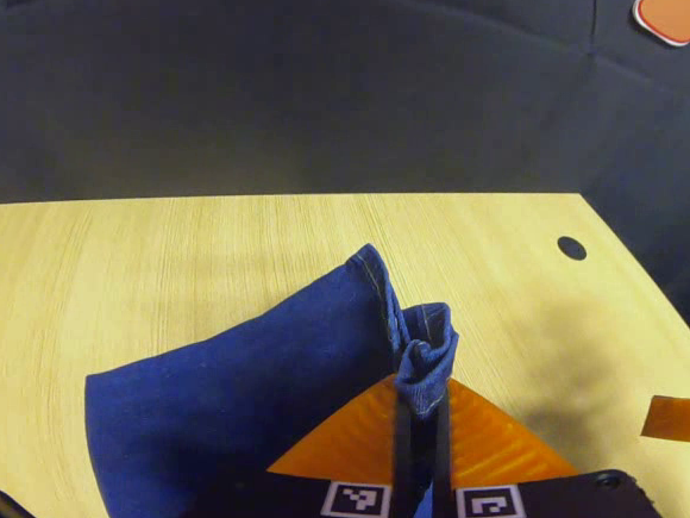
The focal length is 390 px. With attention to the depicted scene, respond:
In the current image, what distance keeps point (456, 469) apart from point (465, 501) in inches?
0.75

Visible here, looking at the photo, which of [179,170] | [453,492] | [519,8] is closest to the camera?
[453,492]

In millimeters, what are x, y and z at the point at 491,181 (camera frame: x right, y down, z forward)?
(220, -132, 532)

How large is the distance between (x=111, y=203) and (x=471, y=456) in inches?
21.00

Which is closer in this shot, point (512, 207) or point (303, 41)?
point (303, 41)

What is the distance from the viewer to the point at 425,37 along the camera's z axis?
30.1 centimetres

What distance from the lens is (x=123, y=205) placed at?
456mm

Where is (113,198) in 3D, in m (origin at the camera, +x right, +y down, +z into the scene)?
(-0.317, -0.080, 0.440)

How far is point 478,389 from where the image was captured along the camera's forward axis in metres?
0.344

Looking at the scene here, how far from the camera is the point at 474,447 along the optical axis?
3.73 inches

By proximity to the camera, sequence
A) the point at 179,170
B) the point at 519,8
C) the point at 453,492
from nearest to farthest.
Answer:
1. the point at 453,492
2. the point at 519,8
3. the point at 179,170

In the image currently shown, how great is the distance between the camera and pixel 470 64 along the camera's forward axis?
0.335 metres

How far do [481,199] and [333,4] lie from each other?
1.319ft

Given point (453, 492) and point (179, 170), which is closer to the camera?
point (453, 492)

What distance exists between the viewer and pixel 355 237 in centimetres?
47.0

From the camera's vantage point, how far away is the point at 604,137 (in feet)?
1.519

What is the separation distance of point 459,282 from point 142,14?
468 millimetres

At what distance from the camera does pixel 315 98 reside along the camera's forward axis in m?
0.354

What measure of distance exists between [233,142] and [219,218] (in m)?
0.119

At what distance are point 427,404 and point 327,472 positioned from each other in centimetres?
5.0

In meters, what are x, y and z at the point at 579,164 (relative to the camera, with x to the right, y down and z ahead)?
(0.382, -0.172, 0.520)

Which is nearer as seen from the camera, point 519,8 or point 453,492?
point 453,492

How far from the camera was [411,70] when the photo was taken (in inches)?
13.28
